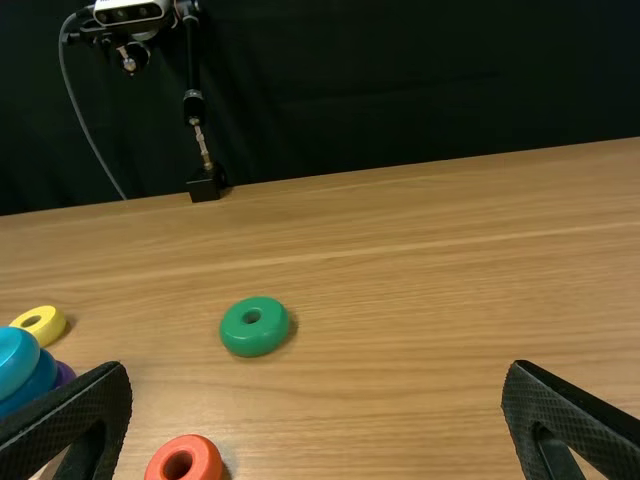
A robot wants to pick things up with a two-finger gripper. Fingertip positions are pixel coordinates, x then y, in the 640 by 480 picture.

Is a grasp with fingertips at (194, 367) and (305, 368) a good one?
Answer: No

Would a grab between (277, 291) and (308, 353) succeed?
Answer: No

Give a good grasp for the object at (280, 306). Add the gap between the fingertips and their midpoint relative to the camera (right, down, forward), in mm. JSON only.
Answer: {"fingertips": [[210, 347], [300, 316]], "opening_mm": 79, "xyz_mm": [-48, 76, 329]}

